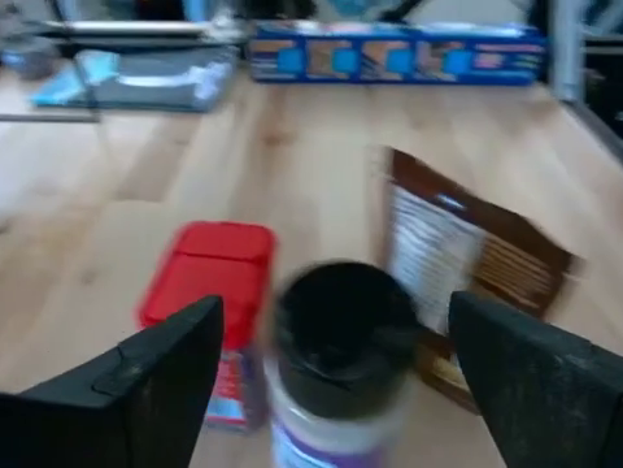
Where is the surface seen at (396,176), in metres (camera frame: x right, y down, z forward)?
(0.035, -0.024, 0.174)

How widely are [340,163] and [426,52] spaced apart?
0.219 metres

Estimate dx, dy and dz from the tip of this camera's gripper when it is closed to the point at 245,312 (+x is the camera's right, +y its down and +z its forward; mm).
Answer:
(-30, 9, 46)

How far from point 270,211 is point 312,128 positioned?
14.4 cm

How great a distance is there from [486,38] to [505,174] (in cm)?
21.3

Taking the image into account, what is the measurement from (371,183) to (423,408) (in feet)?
0.652

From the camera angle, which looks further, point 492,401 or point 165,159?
point 165,159

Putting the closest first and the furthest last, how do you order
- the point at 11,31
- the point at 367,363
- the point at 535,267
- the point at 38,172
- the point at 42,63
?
the point at 367,363 < the point at 535,267 < the point at 38,172 < the point at 42,63 < the point at 11,31

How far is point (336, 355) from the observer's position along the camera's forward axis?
11.1 centimetres

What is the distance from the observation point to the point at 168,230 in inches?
12.28

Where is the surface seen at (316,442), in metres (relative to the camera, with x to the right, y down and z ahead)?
(0.001, 0.064, 0.128)

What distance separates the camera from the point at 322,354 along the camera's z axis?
0.111 metres

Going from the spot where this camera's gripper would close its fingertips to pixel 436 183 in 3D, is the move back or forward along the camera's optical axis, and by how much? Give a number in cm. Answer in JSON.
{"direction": "forward", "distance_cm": 4.9}

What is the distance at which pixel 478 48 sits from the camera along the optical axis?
1.649ft

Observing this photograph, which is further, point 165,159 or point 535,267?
point 165,159

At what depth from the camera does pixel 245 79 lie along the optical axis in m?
0.532

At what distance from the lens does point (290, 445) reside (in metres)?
0.140

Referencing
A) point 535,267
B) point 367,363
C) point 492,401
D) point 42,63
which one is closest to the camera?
point 492,401

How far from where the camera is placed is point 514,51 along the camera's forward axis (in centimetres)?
50.5

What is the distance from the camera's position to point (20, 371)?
0.730ft

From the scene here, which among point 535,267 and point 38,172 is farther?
point 38,172

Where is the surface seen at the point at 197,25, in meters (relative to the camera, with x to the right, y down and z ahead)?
(-0.177, -0.324, 0.647)

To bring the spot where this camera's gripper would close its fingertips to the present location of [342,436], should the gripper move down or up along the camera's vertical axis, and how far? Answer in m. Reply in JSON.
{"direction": "down", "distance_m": 0.039}

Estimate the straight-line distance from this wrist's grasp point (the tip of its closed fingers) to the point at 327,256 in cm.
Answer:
18.6

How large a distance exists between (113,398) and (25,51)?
62.4 cm

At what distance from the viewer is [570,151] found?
41.1 centimetres

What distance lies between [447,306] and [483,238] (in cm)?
4.1
